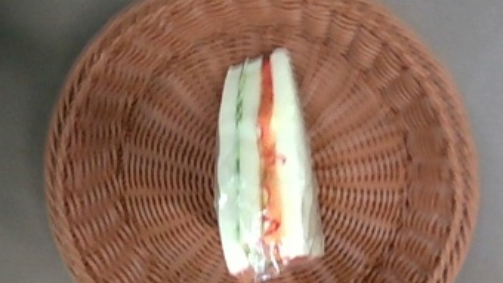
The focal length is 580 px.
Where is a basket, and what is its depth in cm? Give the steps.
Position in the image: (130, 138)
Endpoints: (46, 179), (477, 179)
Size in the image = 477 - 46 = 431 px
Real size ≈ 29.4 cm
Distance = focal length · real size / size in the image = 580 · 29.4 / 431 = 39.6 cm
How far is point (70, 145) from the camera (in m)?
0.397
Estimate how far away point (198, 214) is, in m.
0.439
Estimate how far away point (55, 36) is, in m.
0.430
